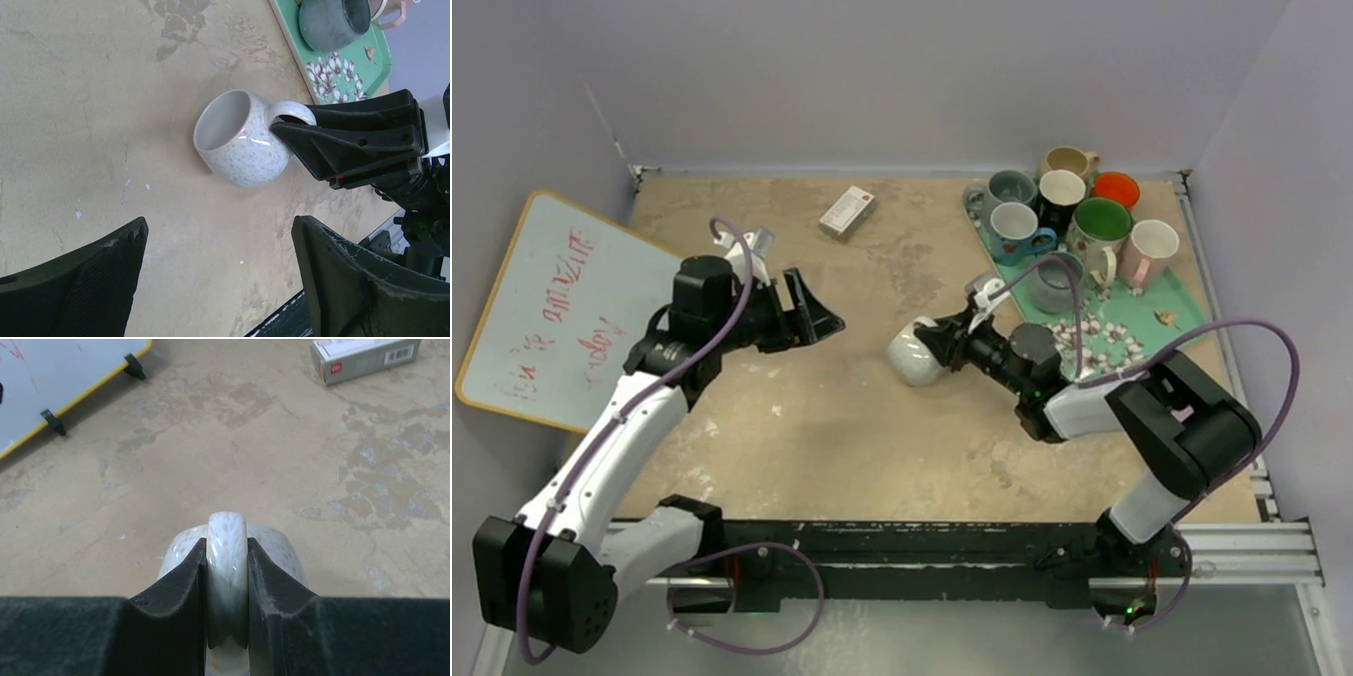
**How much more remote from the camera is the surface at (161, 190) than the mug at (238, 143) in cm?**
5.9

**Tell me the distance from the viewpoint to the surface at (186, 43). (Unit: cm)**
36.0

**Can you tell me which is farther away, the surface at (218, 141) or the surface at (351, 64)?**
surface at (351, 64)

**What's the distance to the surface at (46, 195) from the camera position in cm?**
27.0

